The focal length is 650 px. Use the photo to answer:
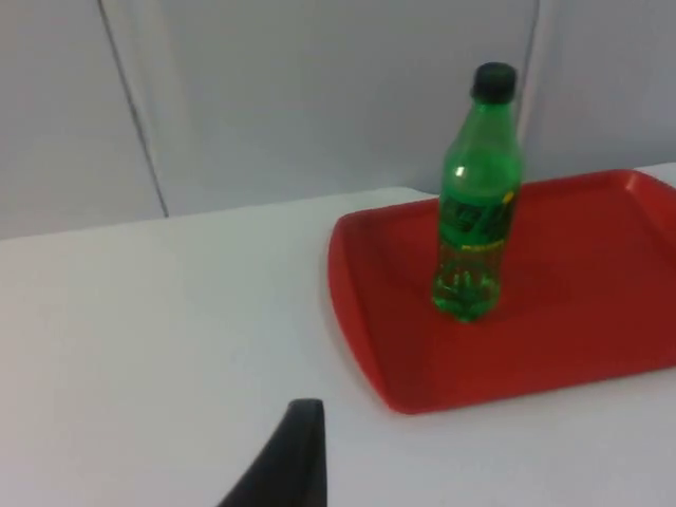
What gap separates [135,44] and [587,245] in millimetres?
477

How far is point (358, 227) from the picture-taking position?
0.69 metres

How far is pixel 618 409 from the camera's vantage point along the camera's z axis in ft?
1.76

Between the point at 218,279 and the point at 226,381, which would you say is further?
the point at 218,279

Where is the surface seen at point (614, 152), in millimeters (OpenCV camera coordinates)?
(323, -134, 775)

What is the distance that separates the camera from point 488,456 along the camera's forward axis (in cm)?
51.1

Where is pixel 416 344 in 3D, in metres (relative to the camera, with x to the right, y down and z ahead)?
(0.067, 0.072, 0.584)

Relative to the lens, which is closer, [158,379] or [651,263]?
[158,379]

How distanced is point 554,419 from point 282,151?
37.5 centimetres

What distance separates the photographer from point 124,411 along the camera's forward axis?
55.1cm

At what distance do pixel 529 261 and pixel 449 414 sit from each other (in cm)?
20.1

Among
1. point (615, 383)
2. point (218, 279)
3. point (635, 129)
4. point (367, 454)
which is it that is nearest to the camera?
point (367, 454)

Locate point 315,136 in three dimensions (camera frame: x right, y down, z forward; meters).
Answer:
(-0.028, -0.135, 0.681)

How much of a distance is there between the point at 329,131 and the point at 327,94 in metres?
0.04

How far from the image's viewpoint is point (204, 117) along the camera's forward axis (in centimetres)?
64.0

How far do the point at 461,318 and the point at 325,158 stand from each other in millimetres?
234

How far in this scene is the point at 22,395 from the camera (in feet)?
1.86

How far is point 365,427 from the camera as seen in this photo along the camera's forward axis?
0.53 meters

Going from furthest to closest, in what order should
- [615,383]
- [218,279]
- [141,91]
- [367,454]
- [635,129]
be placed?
[635,129] → [218,279] → [141,91] → [615,383] → [367,454]

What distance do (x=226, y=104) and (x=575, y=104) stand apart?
1.231 feet

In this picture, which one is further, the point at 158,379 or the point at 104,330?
the point at 104,330

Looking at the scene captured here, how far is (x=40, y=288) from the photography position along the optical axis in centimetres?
65.7

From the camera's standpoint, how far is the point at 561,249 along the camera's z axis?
66.6 cm
